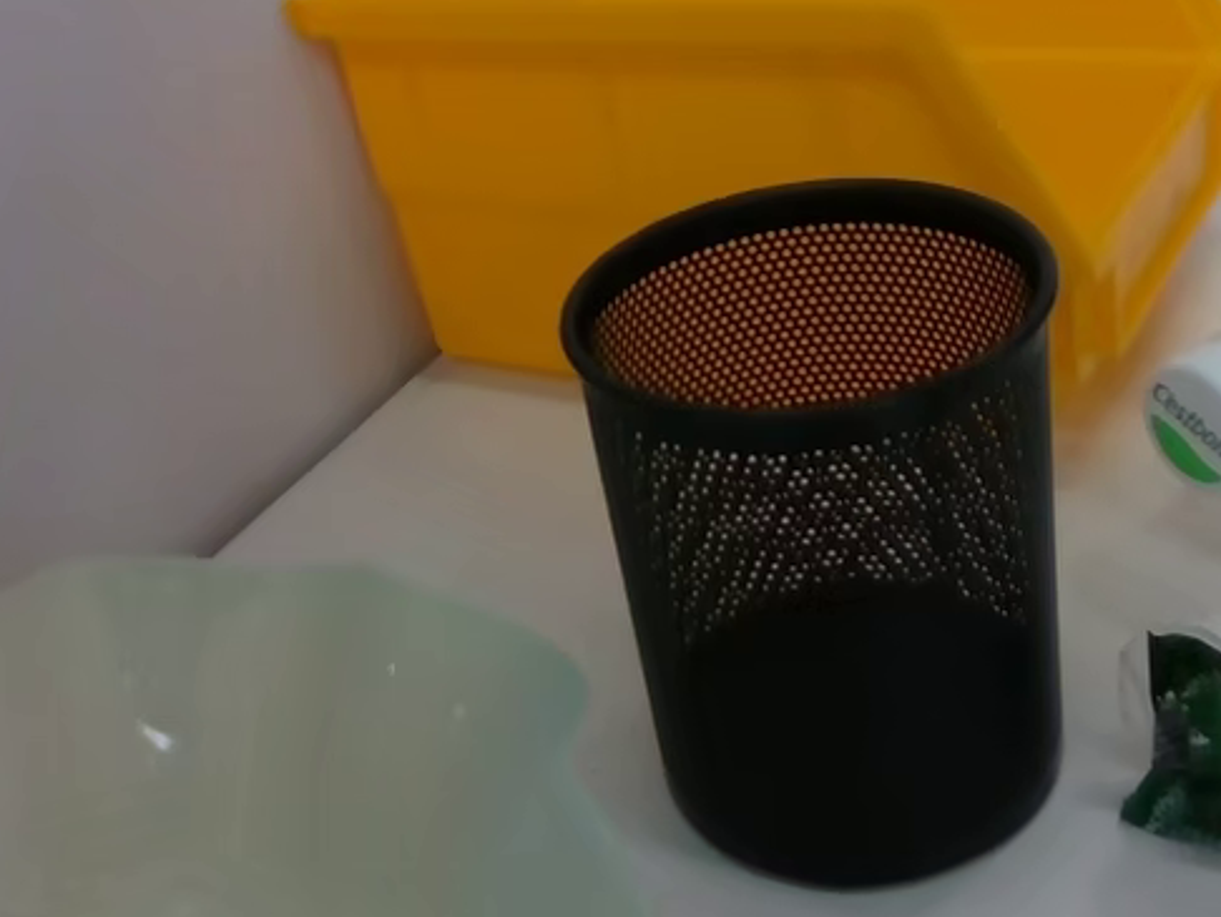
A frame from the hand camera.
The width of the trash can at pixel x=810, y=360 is 7.6 cm.
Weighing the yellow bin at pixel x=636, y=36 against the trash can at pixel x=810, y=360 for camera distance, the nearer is the trash can.
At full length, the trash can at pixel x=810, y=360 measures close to 12.9 cm.
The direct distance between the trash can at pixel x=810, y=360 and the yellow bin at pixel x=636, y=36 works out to 10.3 cm.
